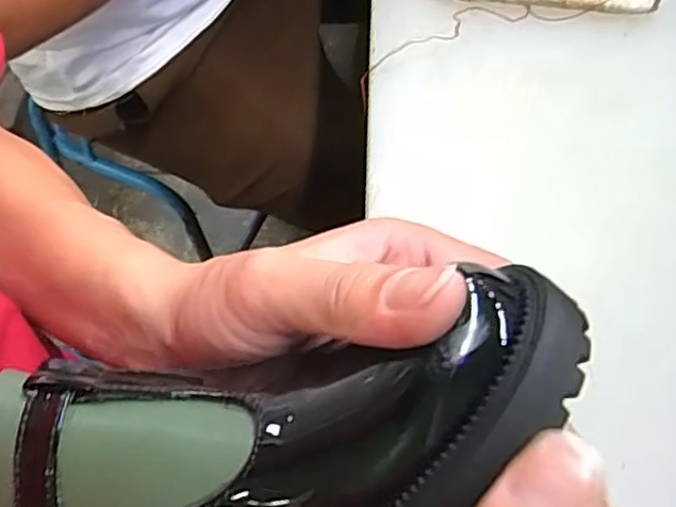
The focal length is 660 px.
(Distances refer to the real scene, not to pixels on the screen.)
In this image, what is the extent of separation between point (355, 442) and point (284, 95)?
25.56 inches

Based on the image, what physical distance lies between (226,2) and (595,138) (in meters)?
0.39

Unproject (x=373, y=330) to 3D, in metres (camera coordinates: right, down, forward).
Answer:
(0.009, 0.020, 0.178)

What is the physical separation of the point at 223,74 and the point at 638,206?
444 mm

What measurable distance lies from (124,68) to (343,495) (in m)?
0.54

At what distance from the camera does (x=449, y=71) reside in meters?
0.47

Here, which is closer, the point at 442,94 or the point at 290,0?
the point at 442,94

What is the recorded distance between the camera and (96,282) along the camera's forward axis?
0.891ft

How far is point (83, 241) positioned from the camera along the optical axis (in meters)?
0.29

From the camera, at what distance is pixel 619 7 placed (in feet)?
1.60

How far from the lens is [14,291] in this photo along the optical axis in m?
0.31

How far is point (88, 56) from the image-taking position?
60.8 centimetres

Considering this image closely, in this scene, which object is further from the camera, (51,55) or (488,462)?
(51,55)

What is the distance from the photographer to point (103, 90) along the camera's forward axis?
0.63 m

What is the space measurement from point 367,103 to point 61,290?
268 millimetres

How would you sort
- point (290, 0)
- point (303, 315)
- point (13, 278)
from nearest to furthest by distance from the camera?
point (303, 315)
point (13, 278)
point (290, 0)

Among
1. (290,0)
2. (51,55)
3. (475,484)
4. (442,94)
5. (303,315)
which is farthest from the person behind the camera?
(290,0)

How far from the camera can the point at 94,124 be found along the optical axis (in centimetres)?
66.0

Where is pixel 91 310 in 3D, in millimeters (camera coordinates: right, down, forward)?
(-108, 25, 280)

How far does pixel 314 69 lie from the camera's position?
801mm

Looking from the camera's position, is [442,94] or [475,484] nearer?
[475,484]

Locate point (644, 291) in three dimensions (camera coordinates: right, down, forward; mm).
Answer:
(185, 22, 430)
